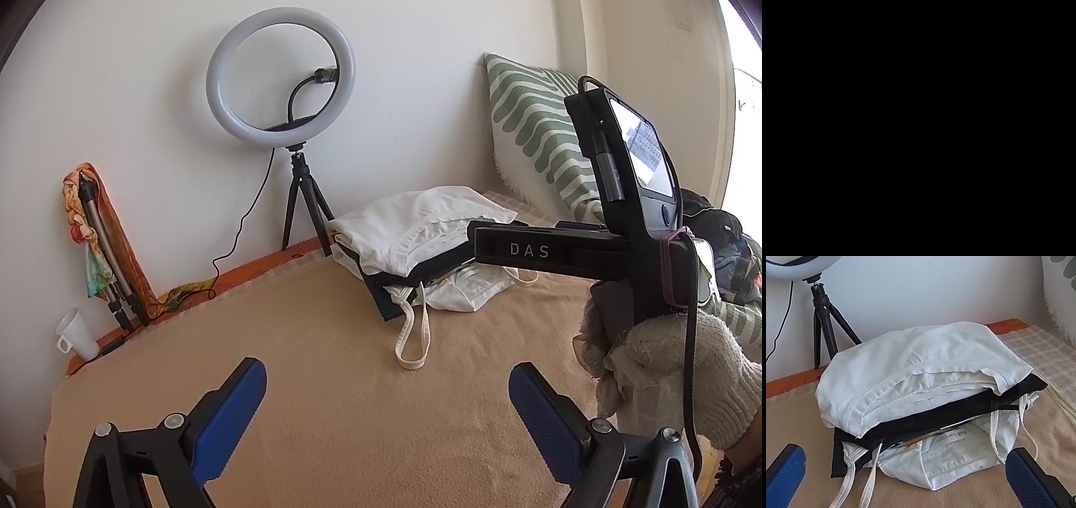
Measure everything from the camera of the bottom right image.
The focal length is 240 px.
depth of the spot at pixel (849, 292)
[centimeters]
About 47.4 cm.
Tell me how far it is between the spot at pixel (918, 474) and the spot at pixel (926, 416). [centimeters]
About 6.8 cm.
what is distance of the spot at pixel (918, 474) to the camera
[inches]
About 9.9 in.
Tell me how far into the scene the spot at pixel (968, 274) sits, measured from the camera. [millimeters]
About 534 mm.
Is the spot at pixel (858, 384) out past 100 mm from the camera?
Yes.
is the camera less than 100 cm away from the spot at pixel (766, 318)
Yes.
